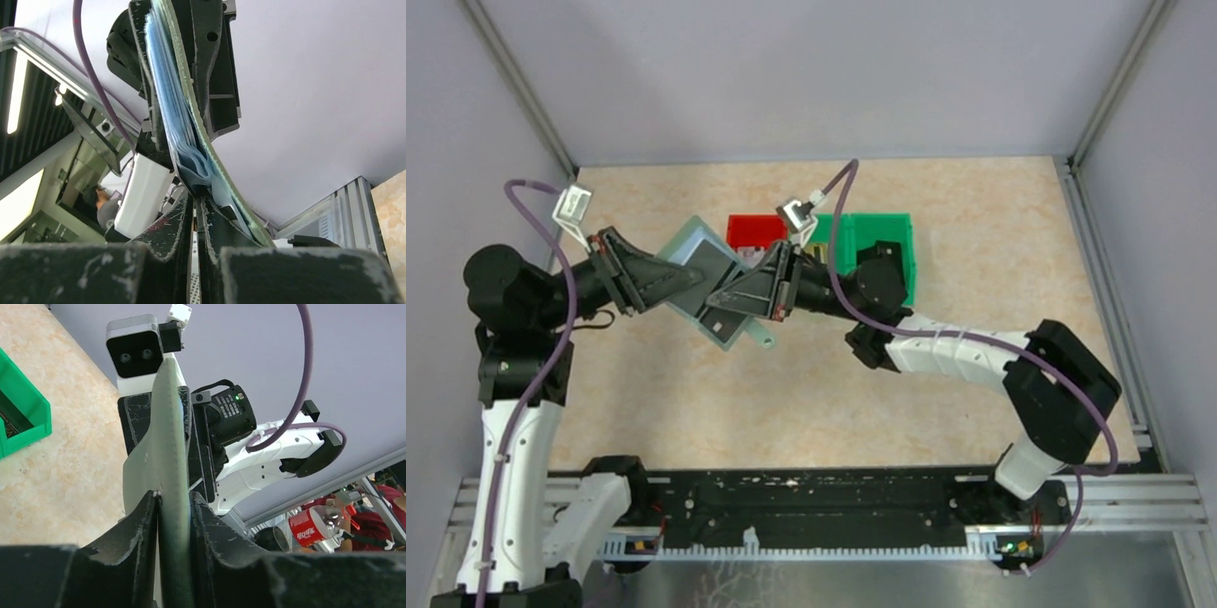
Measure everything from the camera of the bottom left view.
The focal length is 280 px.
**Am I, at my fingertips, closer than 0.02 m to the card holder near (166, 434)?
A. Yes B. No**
B

